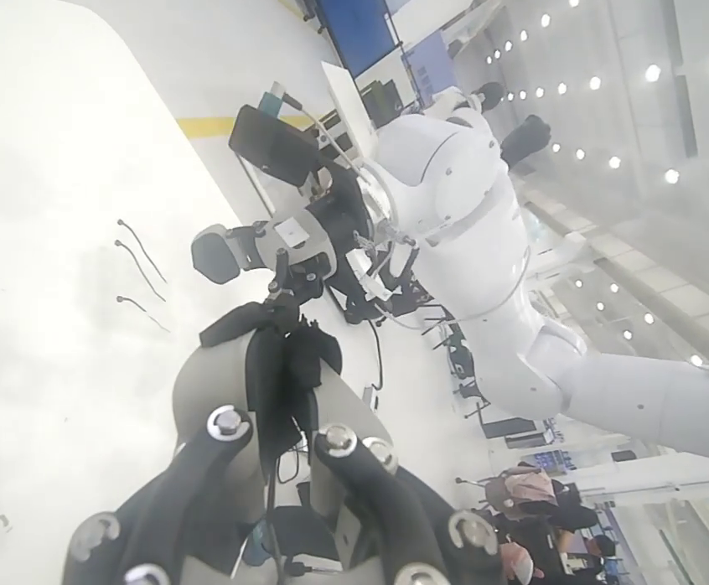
[INFO] the table at (1, 294) z-depth (m): 0.253
[INFO] the point at (197, 541) z-depth (m): 0.063
[INFO] greater camera distance (the point at (223, 34), the point at (625, 185)): point at (625, 185)
[INFO] the point at (318, 211) camera distance (m): 0.346
[INFO] the point at (106, 237) compared to the point at (26, 264), nearer: point at (26, 264)
[INFO] camera-to-point at (210, 509) distance (m): 0.070
